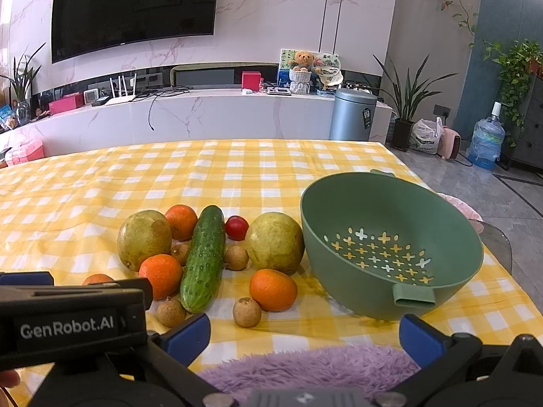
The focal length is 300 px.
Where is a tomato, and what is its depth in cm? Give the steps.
Location: (236, 227)
Opposite edges: (232, 239), (240, 216)
Apparent size = sqrt((240 - 232)**2 + (239 - 216)**2) = 24 px
Physical size ~ 2.9 cm
Distance = focal length * physical size / apparent size = 300 * 2.9 / 24 = 36.2 cm
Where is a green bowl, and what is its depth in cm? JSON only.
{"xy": [389, 248], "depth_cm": 36.6}
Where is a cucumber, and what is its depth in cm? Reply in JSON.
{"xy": [206, 258], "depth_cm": 26.6}
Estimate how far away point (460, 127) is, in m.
2.122
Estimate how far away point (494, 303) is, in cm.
30.5
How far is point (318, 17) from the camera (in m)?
1.469
